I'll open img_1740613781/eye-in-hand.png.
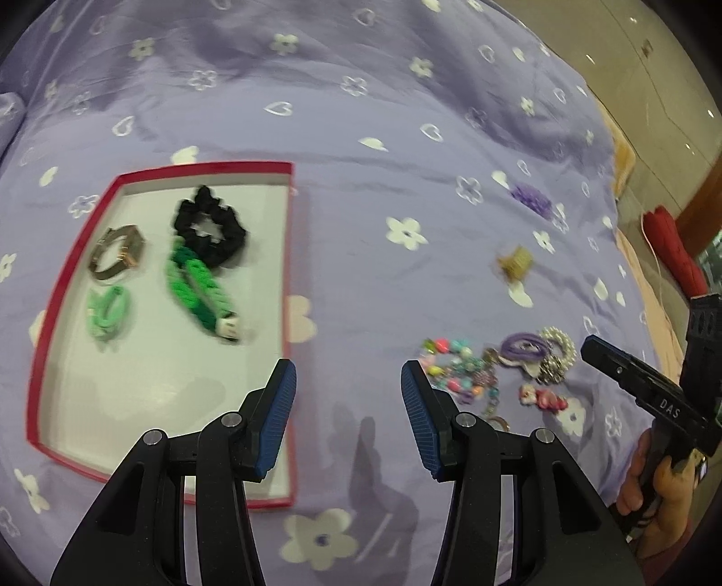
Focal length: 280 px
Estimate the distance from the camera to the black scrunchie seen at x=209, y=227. 22.5cm
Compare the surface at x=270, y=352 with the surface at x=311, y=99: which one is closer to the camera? the surface at x=270, y=352
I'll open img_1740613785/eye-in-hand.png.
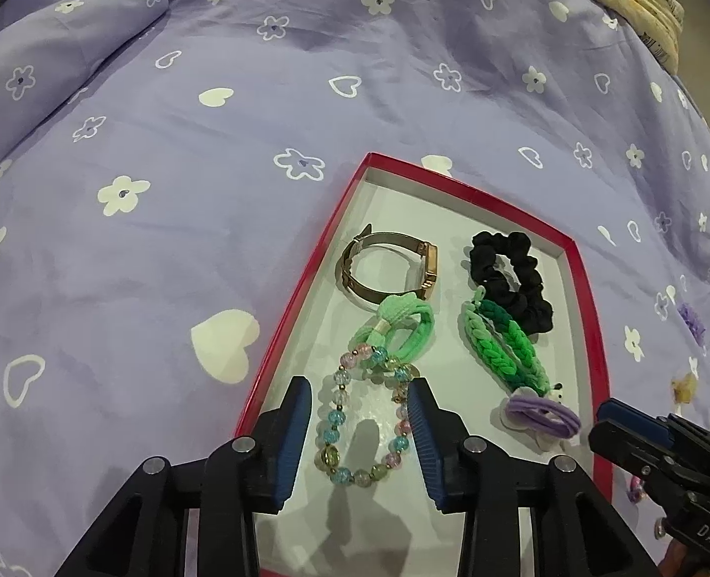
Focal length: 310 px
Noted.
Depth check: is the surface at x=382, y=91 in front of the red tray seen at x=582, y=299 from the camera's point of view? nope
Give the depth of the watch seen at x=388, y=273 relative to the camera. 20.7cm
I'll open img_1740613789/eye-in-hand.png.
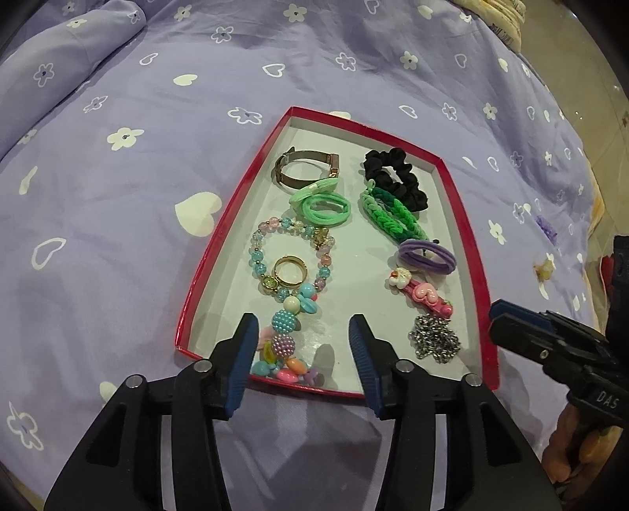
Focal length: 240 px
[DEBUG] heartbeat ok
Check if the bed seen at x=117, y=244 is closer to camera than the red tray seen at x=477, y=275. yep
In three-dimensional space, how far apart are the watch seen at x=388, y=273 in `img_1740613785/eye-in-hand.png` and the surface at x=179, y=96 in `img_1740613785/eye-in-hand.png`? 29.4cm
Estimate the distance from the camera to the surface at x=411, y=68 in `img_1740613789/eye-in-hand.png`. 34.6cm
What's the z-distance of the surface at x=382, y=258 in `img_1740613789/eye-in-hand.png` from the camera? 19.3cm
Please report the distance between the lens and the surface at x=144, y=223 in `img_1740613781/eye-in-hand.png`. 21.8cm
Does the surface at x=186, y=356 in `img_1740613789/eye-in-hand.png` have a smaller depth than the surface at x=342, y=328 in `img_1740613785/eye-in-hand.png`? yep
